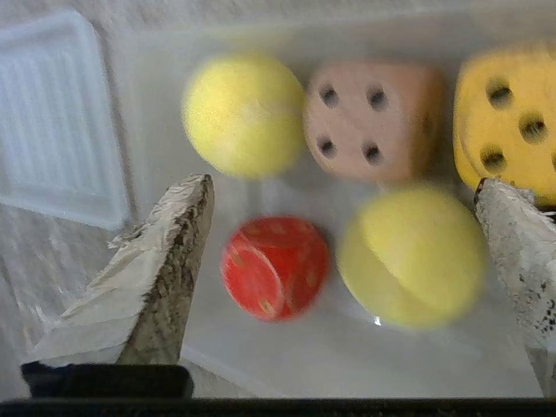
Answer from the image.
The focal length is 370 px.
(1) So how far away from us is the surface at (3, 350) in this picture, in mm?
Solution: 786 mm
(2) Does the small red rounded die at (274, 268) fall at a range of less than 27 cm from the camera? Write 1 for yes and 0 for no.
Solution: 1
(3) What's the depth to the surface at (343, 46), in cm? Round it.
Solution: 21 cm
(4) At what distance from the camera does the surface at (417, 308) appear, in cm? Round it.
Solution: 16 cm
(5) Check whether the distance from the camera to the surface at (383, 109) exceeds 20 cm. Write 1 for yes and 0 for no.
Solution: 0
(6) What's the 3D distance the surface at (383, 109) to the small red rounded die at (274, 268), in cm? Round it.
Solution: 10 cm
